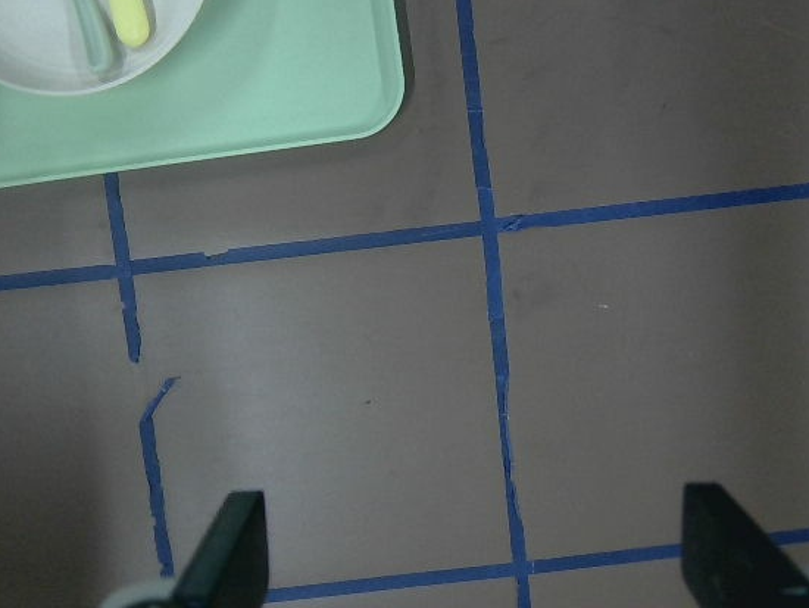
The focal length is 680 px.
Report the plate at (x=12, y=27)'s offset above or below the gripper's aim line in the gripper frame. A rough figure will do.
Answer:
Up by 17 centimeters.
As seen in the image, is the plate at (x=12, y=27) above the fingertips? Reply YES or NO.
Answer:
YES.
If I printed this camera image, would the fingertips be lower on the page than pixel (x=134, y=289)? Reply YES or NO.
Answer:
YES.
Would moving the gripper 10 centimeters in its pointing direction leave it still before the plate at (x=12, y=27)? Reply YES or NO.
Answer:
YES.
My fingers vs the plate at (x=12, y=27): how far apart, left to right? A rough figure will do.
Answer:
Left by 27 centimeters.
